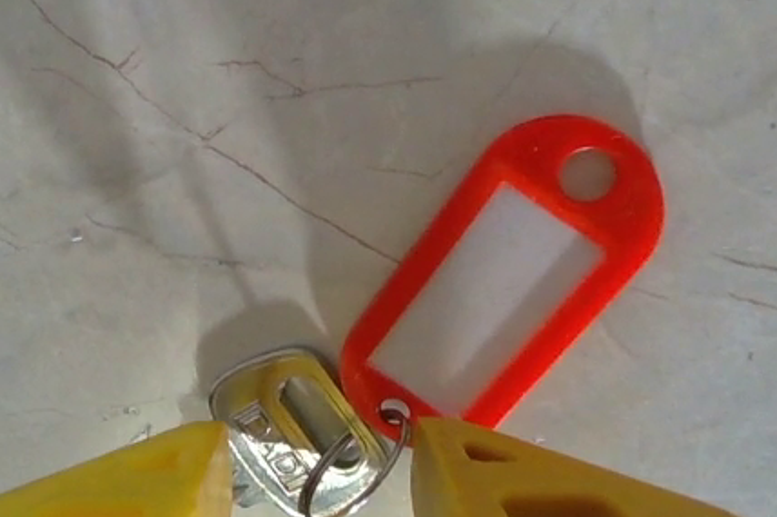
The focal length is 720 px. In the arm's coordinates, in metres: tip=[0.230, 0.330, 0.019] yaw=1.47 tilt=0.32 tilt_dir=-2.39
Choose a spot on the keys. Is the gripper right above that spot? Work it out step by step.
Keys: at (434, 334)
Spot straight below the gripper: (329, 433)
Error right in the image ≈ 0.014 m
Error up in the image ≈ 0.017 m
Image right, in the arm's axes = (cos(yaw), sin(yaw)) = (cos(1.47), sin(1.47)) = (0.101, 0.995)
Image up, in the arm's axes = (-sin(yaw), cos(yaw)) = (-0.995, 0.101)
Move = error right × image right + error up × image up = 0.014 × (0.101, 0.995) + 0.017 × (-0.995, 0.101) = (-0.016, 0.016) m
Target = tip + move = (0.230, 0.330) + (-0.016, 0.016) = (0.214, 0.346) m
Distance to move = √((-0.016)² + 0.016²) = 0.023 m
Lined up (within 0.02 m)? 0.023 ≥ 0.02, so no
